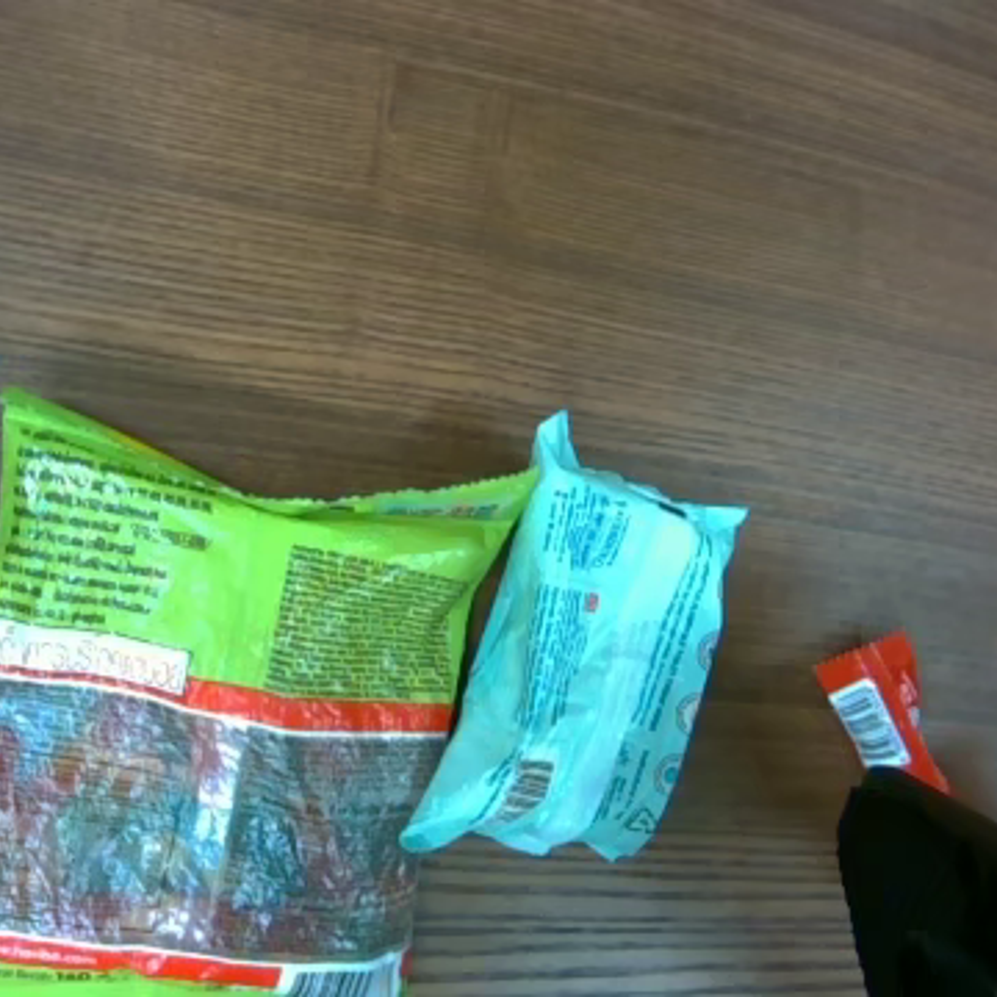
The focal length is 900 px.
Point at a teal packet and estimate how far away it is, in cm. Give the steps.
Position in the image: (591, 674)
Opposite edges: (523, 852), (646, 488)
Span in the image = √((646 − 523)² + (852 − 488)²) = 384 px
True span ≈ 11.1 cm
Distance = focal length × true span / span in the image = 900 × 11.1 / 384 = 26.0 cm
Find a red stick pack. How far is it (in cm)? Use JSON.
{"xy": [868, 679], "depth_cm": 30.7}
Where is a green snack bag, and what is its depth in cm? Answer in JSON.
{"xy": [220, 638], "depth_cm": 22.9}
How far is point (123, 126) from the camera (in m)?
0.245
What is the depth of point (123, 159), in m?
0.245
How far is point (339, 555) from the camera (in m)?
0.236
